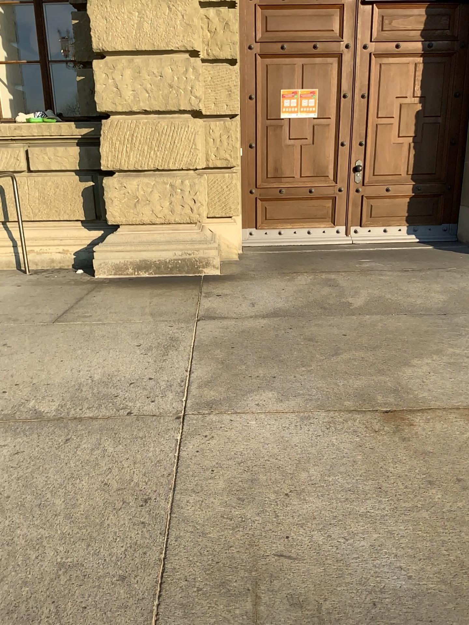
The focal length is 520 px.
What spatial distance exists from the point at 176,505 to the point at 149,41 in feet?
13.6

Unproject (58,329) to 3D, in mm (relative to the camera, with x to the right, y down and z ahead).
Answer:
(-1201, 165, 3566)

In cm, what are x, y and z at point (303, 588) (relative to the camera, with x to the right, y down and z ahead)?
(19, 79, 145)

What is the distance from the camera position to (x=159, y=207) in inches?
195

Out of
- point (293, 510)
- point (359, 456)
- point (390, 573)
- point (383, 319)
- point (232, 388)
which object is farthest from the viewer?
point (383, 319)

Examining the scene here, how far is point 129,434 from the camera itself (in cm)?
225

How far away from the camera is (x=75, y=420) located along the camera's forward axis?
2.39 metres

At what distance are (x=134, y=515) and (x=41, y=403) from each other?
1038mm

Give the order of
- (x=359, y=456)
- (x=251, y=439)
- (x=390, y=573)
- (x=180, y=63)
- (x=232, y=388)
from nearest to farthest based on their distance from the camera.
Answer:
(x=390, y=573), (x=359, y=456), (x=251, y=439), (x=232, y=388), (x=180, y=63)

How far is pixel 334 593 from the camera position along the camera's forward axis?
56.4 inches

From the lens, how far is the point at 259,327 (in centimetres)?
355

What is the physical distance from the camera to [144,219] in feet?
16.4

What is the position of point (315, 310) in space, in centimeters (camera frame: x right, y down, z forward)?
(62, 3, 392)

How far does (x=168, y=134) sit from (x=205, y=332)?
88.9 inches

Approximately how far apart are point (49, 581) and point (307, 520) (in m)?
0.81

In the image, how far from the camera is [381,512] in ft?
5.71

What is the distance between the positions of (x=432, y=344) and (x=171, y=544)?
2174 millimetres

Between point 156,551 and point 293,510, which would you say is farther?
point 293,510

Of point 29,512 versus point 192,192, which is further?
point 192,192

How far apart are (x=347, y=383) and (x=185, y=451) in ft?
3.27

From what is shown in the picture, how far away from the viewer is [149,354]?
3.12 meters

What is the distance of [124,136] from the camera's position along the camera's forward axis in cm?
482

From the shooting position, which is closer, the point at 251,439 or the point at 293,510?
the point at 293,510
